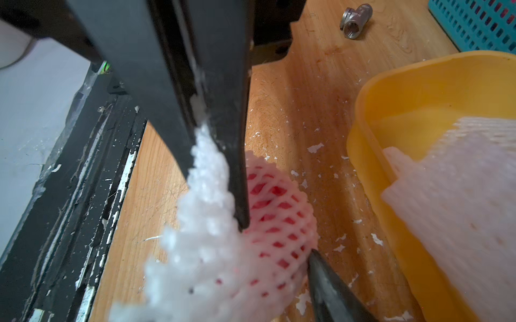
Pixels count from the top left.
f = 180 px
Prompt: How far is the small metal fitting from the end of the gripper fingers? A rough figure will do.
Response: 0.42 metres

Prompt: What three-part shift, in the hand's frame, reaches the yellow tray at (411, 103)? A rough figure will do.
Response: right: 0.21 metres / up: 0.04 metres / forward: 0.18 metres

